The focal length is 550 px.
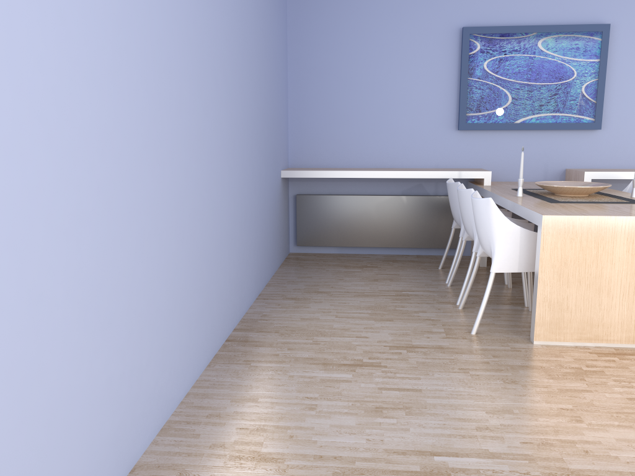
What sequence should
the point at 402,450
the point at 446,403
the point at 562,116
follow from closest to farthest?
the point at 402,450, the point at 446,403, the point at 562,116

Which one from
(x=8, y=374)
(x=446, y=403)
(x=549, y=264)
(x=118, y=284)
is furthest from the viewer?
(x=549, y=264)

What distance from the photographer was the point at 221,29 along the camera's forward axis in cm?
292

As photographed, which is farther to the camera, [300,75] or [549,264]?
[300,75]

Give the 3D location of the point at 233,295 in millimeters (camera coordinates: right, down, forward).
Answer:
(-498, 340, 3257)

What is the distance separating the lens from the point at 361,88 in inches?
202

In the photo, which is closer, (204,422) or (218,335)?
(204,422)

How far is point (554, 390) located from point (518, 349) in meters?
0.50

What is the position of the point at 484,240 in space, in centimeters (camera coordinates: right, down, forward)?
(98, 1, 323)

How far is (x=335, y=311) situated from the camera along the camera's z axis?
3.61 m

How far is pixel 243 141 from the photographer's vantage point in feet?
11.3

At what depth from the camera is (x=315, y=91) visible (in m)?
5.19

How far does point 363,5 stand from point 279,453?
422 cm

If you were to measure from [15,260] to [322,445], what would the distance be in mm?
1274

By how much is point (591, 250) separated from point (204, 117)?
2.11 meters

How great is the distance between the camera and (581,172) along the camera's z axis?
4.71m

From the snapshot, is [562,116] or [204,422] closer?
[204,422]

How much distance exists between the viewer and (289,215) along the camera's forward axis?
5.41 metres

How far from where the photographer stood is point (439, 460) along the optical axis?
1.94 m

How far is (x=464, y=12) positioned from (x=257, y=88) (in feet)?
7.50

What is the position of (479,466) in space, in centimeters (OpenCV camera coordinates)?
(56, 79, 190)

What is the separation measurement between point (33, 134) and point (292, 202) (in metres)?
4.10

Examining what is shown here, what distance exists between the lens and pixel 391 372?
2668 mm
